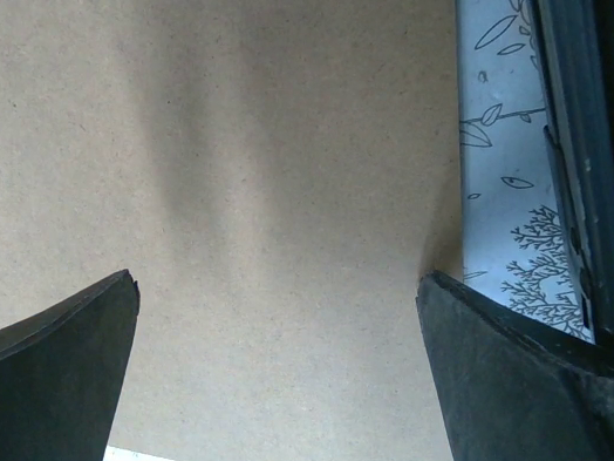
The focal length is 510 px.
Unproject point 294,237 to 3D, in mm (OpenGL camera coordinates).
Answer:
(-4, -2, -162)

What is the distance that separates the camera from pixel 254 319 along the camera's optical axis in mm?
185

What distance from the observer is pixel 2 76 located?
16.3 cm

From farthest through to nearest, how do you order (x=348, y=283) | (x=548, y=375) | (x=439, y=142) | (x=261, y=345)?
(x=261, y=345) > (x=348, y=283) > (x=439, y=142) > (x=548, y=375)

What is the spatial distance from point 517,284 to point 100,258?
0.148 metres

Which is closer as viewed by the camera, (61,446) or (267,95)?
(61,446)

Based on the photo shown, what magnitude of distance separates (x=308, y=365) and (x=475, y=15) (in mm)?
128

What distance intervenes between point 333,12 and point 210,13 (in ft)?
0.111

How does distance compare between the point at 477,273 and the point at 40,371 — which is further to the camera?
the point at 477,273

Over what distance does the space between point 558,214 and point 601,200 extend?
4.9 centimetres

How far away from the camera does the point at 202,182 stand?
16.1 cm

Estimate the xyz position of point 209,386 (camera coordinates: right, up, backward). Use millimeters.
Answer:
(-42, -66, -213)

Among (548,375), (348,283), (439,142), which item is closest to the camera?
(548,375)

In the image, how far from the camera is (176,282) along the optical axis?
18.7 centimetres

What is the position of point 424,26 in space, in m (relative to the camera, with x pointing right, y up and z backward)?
(0.028, 0.048, -0.120)

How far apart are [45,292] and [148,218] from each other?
77 mm

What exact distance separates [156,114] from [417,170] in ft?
0.263

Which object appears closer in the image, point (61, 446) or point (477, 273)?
point (61, 446)

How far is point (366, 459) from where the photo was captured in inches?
8.15

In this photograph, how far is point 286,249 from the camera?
165 millimetres

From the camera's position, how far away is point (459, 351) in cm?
11.7

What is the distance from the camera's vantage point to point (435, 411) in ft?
0.598

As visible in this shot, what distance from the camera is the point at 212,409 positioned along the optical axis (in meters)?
0.221
